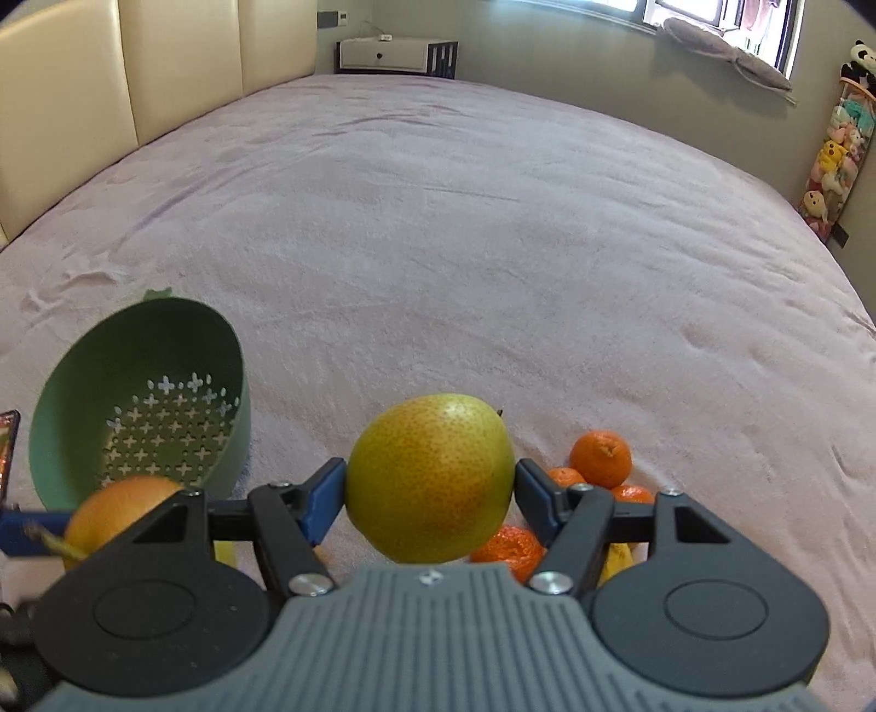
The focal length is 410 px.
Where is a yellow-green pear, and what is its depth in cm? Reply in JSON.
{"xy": [430, 477], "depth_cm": 11.6}
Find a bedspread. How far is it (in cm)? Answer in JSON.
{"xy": [493, 247], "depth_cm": 48.6}
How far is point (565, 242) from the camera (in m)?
0.51
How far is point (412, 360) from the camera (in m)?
0.36
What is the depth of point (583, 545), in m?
0.07
